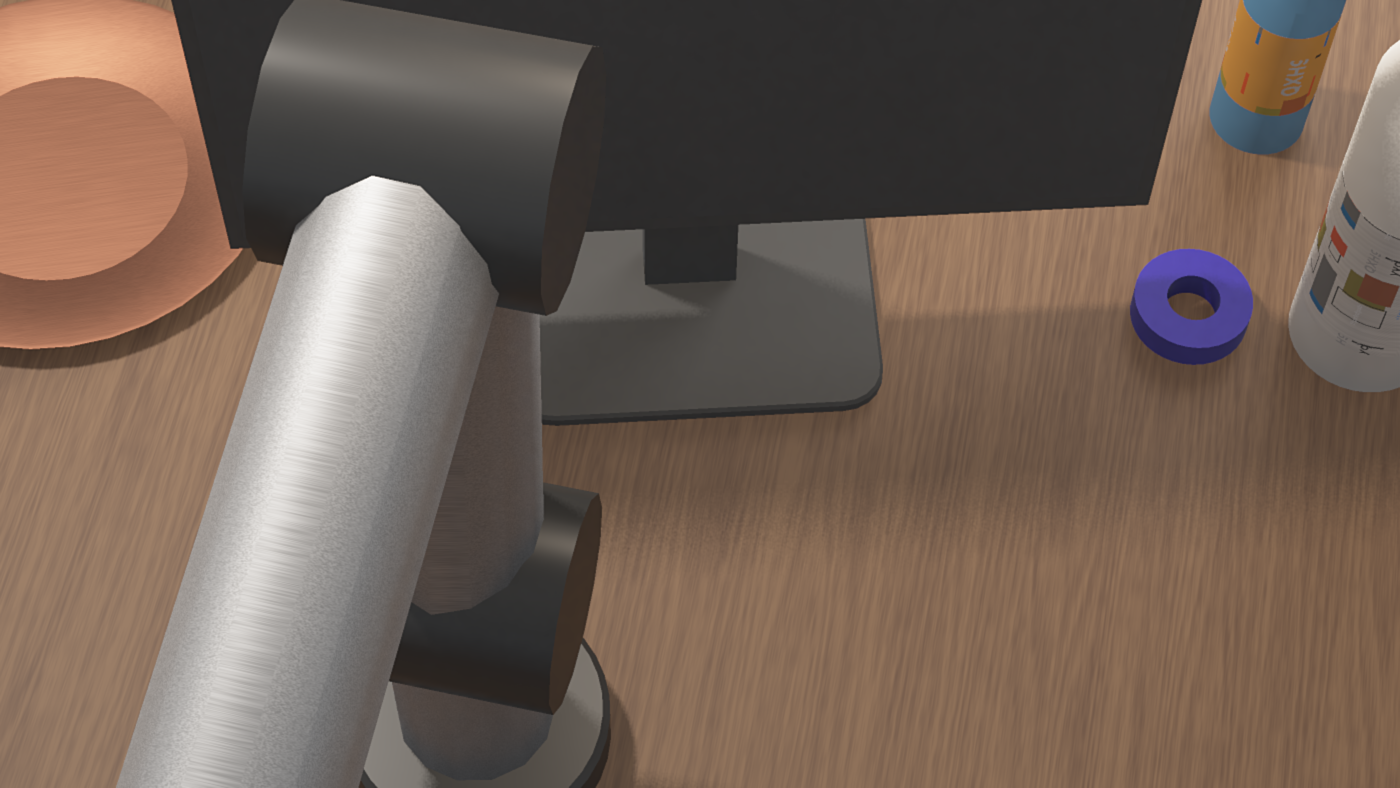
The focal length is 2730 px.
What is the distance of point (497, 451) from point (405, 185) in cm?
18.9

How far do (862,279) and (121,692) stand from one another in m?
0.498

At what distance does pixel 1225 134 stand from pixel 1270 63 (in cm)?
8.4

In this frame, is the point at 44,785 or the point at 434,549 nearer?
the point at 434,549

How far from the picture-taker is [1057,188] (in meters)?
1.568

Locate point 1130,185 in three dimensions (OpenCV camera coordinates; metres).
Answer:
(0.247, -0.120, 1.570)

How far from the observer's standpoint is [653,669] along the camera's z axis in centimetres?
152.2

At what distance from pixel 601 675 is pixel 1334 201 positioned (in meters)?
0.488

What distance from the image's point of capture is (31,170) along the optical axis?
1.689 m

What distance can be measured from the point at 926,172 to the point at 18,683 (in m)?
0.581

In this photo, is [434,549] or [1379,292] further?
[1379,292]

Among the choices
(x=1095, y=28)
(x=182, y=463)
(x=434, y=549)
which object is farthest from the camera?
(x=182, y=463)

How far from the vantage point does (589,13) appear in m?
1.406

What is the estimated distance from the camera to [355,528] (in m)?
0.993

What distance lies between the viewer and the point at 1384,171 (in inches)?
57.50

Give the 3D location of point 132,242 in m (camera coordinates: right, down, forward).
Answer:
(-0.345, -0.092, 1.662)

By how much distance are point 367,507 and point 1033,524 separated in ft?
2.153

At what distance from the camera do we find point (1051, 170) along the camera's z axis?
1.552 metres

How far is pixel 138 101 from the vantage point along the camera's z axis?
1.717 m

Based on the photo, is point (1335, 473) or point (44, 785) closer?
point (44, 785)

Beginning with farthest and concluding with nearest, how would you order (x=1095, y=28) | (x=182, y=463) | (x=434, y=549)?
(x=182, y=463) > (x=1095, y=28) > (x=434, y=549)

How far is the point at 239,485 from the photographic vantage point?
1001 millimetres

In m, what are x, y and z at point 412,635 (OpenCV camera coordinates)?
(-0.136, 0.114, 1.295)
